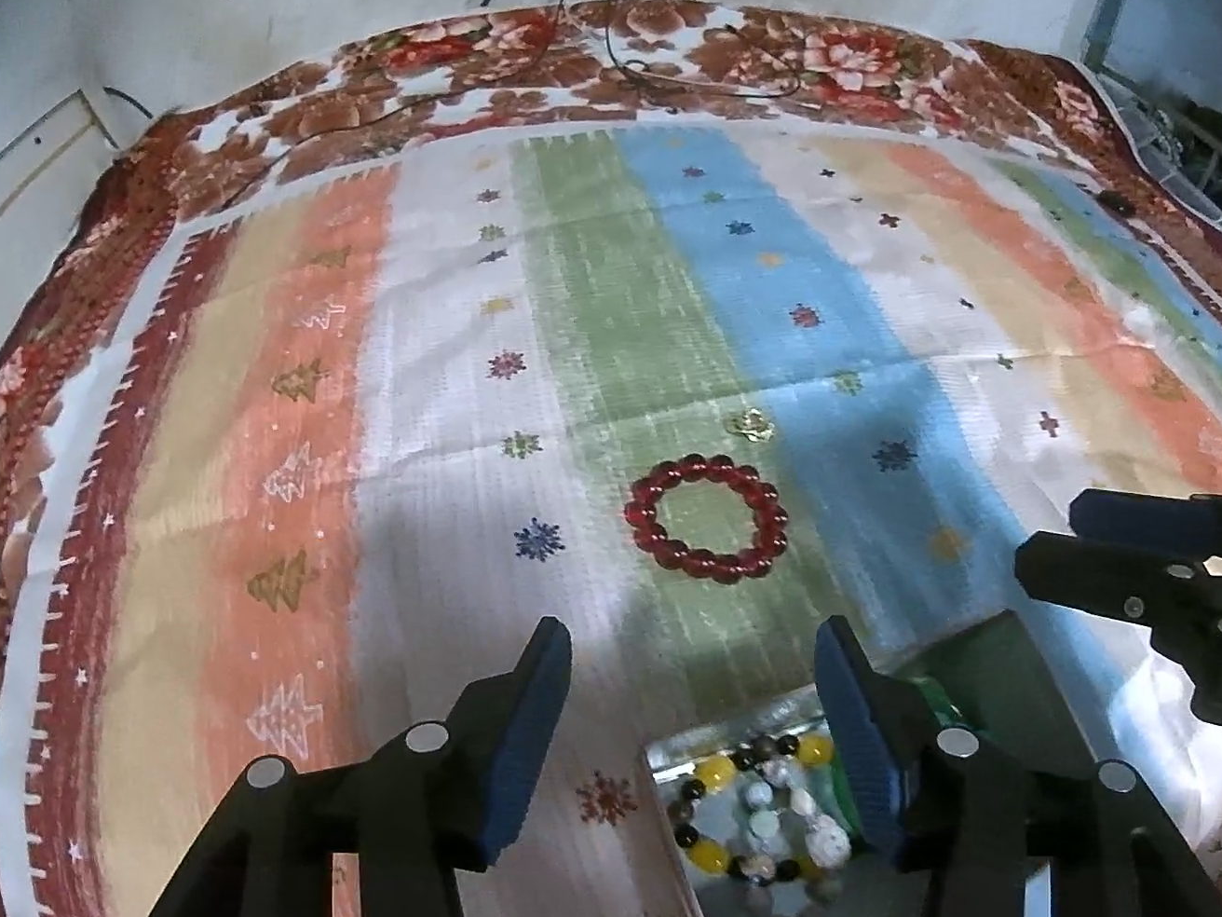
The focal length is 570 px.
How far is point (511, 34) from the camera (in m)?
0.651
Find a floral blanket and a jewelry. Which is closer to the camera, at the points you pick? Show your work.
Floral blanket: pixel (352, 362), depth ≈ 30.3 cm
Jewelry: pixel (725, 567), depth ≈ 25.5 cm
Compare the depths: 25.5 < 30.3
Closer: jewelry
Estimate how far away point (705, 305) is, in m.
0.356
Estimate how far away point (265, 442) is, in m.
0.264
